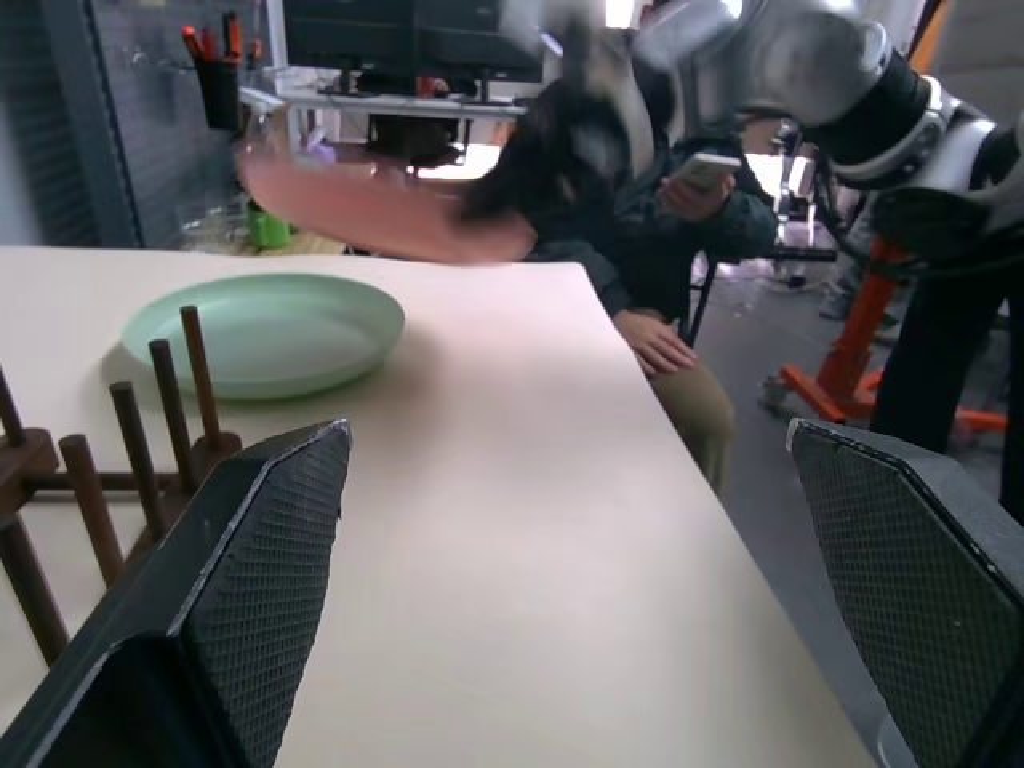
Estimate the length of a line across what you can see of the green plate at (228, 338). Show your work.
True span ≈ 19.5 cm
Edges: (124, 344), (402, 330)
Span in pixels = √((402 − 124)² + (344 − 330)²) = 278 px
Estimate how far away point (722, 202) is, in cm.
98.9
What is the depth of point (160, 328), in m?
0.49
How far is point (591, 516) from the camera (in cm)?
33.9
